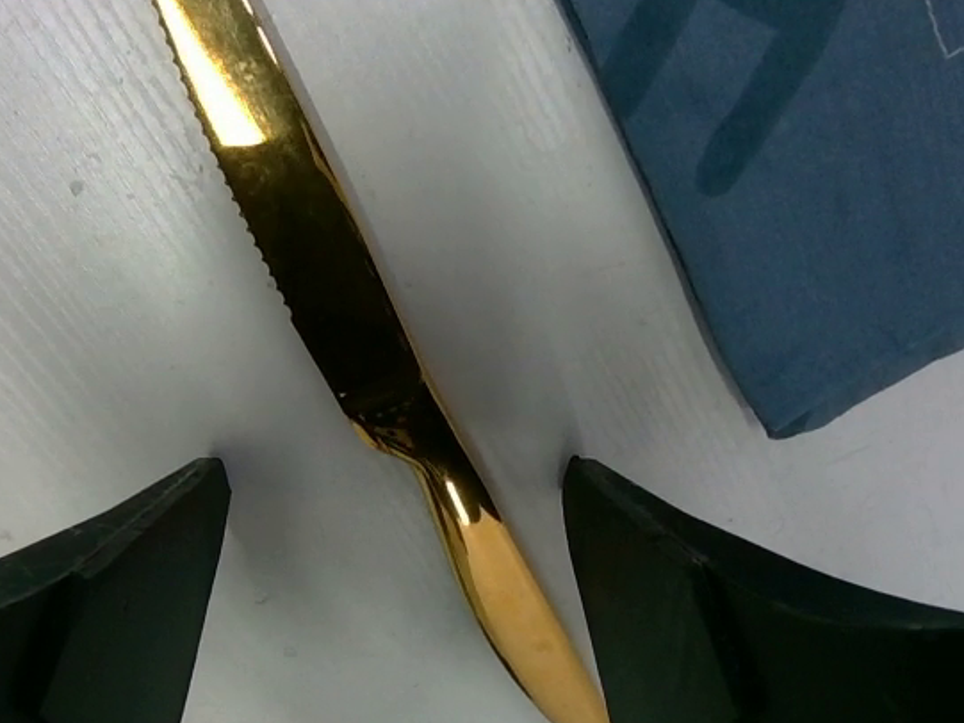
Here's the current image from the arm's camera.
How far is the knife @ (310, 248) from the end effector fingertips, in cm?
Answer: 5.0
